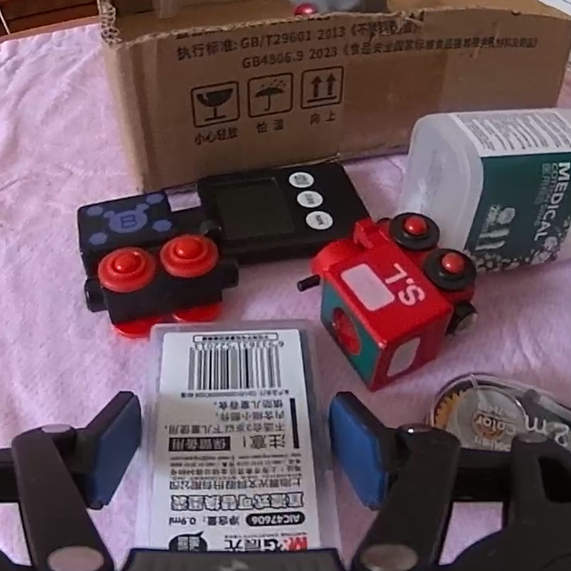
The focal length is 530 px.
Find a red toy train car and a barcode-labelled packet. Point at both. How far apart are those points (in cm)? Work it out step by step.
Red toy train car: at (389, 309), depth ≈ 15.8 cm
Barcode-labelled packet: at (239, 434), depth ≈ 14.8 cm
Offset in the image plane ≈ 5.8 cm
Depth offset = 15.8 - 14.8 = 1.0 cm
Distance = sqrt(offset in the image plane^2 + depth offset^2) = sqrt(5.8^2 + 1.0^2) = 5.9 cm
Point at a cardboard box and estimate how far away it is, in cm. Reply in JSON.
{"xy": [332, 84], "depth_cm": 22.1}
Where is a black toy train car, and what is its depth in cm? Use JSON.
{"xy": [161, 266], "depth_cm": 17.5}
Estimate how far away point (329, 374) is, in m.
0.175
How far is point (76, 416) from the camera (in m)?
0.165
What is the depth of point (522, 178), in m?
0.163
